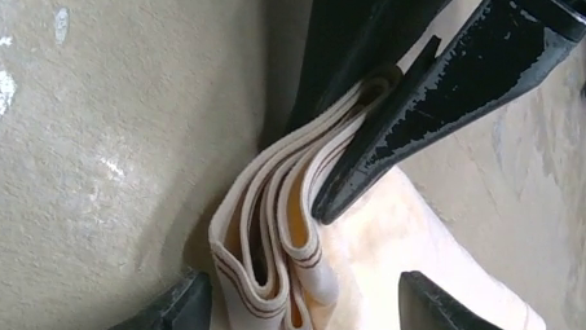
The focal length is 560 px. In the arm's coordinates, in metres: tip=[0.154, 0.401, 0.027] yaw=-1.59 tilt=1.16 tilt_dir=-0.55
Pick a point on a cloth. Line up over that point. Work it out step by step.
Cloth: at (308, 273)
Going straight down, the gripper lands at: (286, 280)
Error right in the picture ≈ 0.005 m
Error up in the picture ≈ 0.002 m
Picture right, in the arm's axes = (cos(yaw), sin(yaw)) = (cos(-1.59), sin(-1.59)) = (-0.019, -1.000)
Picture up, in the arm's axes = (-sin(yaw), cos(yaw)) = (1.000, -0.019)
Move = error right · picture right + error up · picture up = 0.005 · (-0.019, -1.000) + 0.002 · (1.000, -0.019) = (0.002, -0.005) m
New position = tip + move = (0.154, 0.401) + (0.002, -0.005) = (0.156, 0.396) m
Length of the move = √(0.002² + (-0.005)²) = 0.005 m
Lined up already (within 0.02 m)? 0.005 < 0.02, so yes
